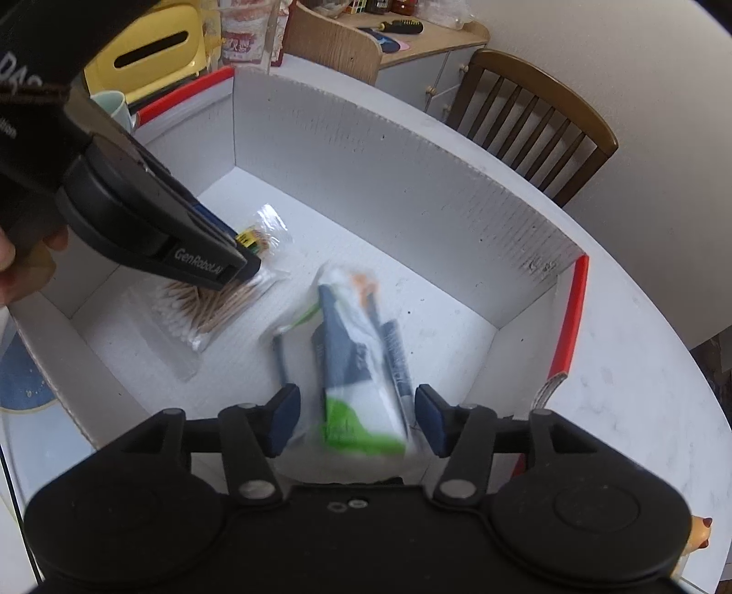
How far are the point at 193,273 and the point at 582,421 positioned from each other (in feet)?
0.995

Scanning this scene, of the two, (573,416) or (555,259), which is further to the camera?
(573,416)

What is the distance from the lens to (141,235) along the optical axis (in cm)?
7.4

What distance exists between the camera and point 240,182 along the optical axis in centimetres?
27.4

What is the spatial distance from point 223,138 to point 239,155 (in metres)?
0.027

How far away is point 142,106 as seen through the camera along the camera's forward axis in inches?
11.88

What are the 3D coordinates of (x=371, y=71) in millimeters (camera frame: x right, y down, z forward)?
(17, -347, 403)

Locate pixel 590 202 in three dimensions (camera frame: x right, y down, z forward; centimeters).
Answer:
(72.6, -34.7, 84.9)

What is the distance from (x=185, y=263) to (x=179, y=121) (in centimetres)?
15.8

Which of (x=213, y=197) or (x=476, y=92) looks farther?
(x=476, y=92)

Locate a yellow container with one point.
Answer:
[151,50]

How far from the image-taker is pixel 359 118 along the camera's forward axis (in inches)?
7.42

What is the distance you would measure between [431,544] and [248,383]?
180 mm

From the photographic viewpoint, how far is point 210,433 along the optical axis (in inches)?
3.23

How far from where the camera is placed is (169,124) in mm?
179

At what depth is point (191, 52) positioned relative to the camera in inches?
11.76

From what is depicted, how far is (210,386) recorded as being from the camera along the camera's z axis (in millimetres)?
198

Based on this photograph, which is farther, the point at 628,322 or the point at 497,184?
the point at 628,322
